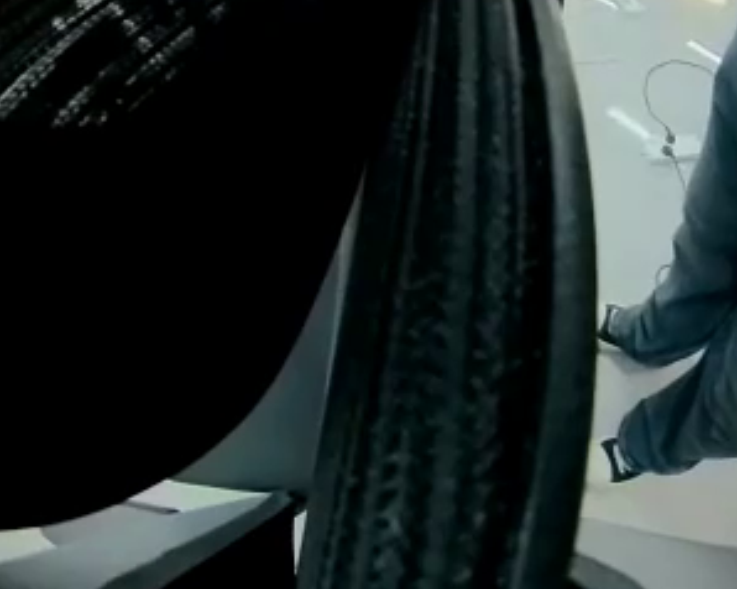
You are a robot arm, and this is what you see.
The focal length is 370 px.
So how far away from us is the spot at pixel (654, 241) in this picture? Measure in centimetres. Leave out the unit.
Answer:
97
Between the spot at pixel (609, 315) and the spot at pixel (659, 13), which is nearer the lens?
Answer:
spot at pixel (609, 315)
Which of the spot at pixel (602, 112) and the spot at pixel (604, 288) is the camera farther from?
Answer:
spot at pixel (602, 112)
